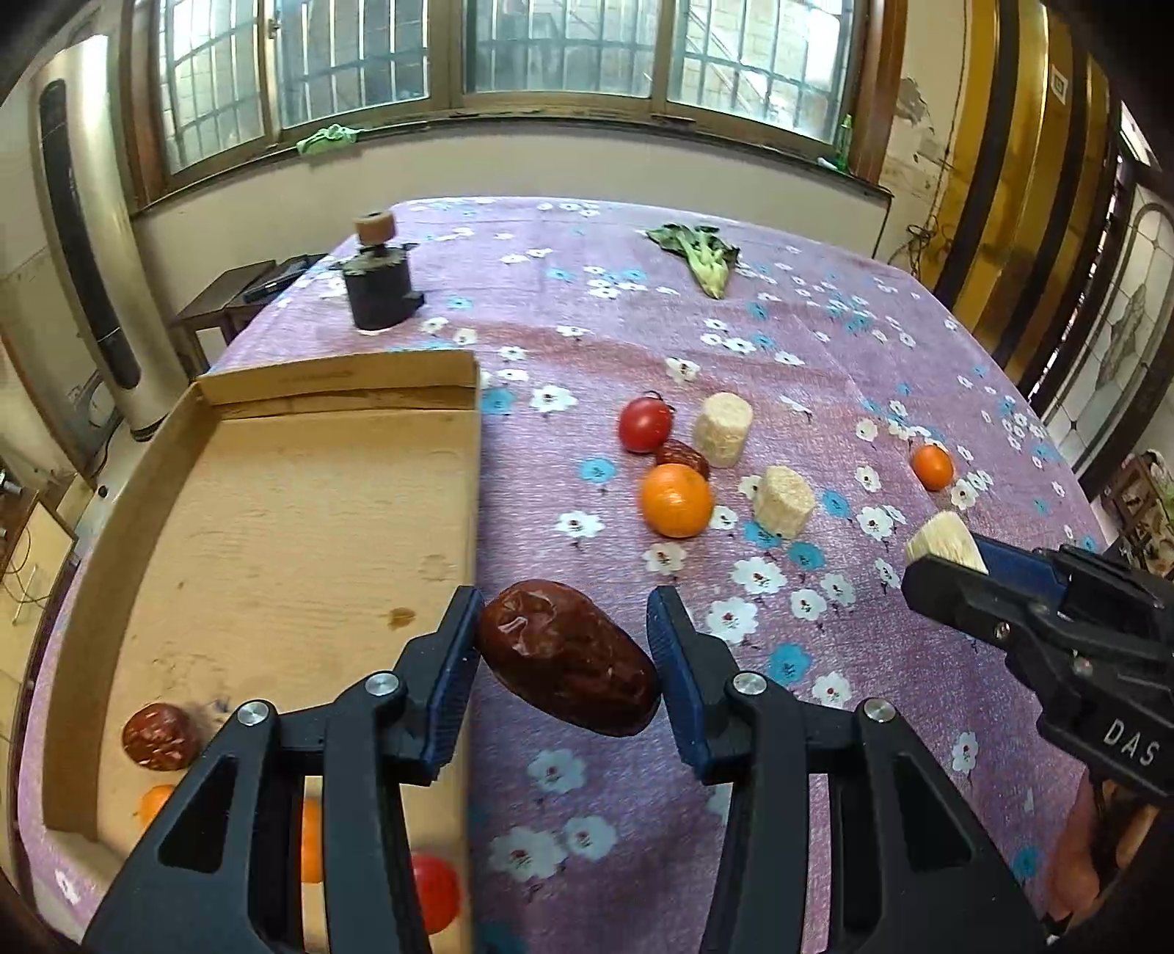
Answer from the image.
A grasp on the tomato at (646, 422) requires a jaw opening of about 3.3 centimeters.
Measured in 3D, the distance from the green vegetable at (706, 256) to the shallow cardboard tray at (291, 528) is 44.2 centimeters.
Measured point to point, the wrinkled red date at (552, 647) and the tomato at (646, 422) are 16.5 centimeters apart.
